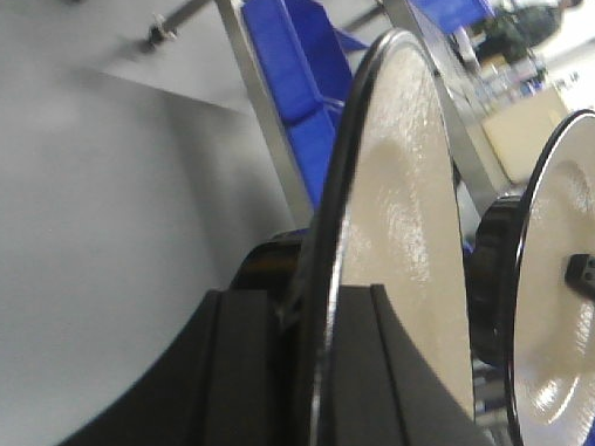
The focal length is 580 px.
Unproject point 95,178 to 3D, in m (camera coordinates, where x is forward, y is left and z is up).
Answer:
(1.532, 0.536, 0.119)

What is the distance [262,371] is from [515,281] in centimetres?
29.8

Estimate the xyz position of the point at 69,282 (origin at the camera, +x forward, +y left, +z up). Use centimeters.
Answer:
(134.5, 52.4, -13.7)

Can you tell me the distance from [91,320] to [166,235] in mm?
390

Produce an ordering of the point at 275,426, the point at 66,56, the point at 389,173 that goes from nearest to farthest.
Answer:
the point at 275,426 < the point at 389,173 < the point at 66,56

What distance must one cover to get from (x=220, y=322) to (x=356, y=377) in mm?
26

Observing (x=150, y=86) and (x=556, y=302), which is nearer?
(x=556, y=302)

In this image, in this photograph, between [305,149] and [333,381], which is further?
[305,149]

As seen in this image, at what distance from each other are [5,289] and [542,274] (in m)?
1.120

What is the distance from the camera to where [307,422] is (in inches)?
3.10

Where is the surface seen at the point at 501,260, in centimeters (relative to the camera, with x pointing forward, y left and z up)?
(35.5, -12.4, -2.2)

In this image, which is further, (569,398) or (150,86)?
(150,86)

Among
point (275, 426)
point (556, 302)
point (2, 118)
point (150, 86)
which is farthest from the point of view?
point (150, 86)

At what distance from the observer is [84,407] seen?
4.101 ft

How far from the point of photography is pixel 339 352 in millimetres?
90

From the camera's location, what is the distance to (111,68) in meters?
1.767

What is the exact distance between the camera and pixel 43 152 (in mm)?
1418

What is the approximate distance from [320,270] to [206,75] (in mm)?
2247

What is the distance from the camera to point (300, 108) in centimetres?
168.5

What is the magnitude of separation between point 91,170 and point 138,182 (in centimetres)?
16.3

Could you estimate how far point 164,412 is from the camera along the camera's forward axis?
0.077m

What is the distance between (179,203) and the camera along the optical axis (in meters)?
1.790

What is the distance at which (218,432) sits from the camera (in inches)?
3.01
